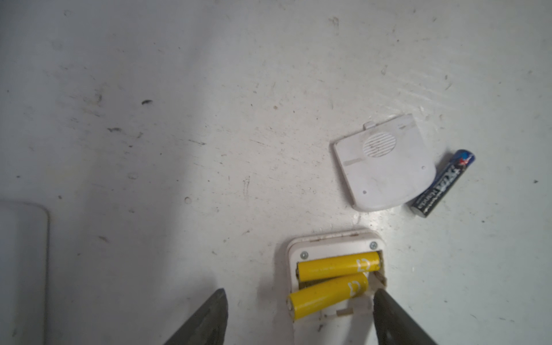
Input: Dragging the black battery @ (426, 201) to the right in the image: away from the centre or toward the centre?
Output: Away from the centre.
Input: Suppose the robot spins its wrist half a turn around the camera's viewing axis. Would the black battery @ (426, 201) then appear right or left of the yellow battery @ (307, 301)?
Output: Left.
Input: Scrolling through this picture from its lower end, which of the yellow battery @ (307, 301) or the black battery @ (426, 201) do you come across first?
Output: The yellow battery.
